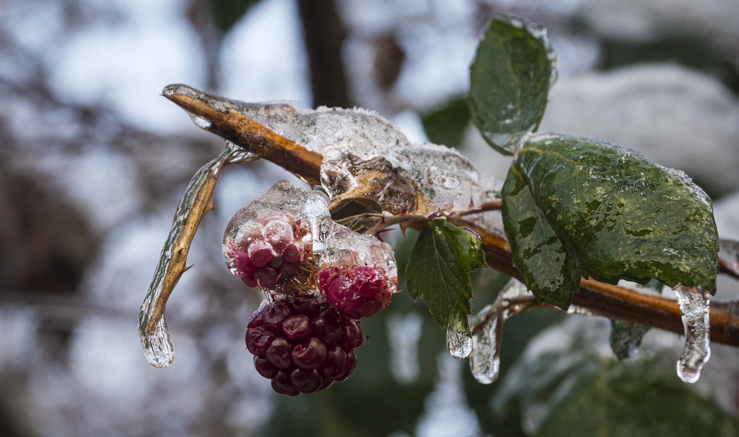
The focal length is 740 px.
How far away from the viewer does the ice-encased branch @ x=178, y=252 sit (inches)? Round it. Approximately 4 in.
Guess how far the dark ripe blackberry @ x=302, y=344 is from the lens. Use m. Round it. Its depth is about 0.11 m.
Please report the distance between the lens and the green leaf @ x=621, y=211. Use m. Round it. 0.10 m from the camera.
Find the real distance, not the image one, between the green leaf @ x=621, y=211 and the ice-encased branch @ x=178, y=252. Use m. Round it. I get 0.06 m.
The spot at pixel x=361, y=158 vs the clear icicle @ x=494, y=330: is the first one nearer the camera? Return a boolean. True
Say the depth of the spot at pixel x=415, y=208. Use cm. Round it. 12 cm, roughly.
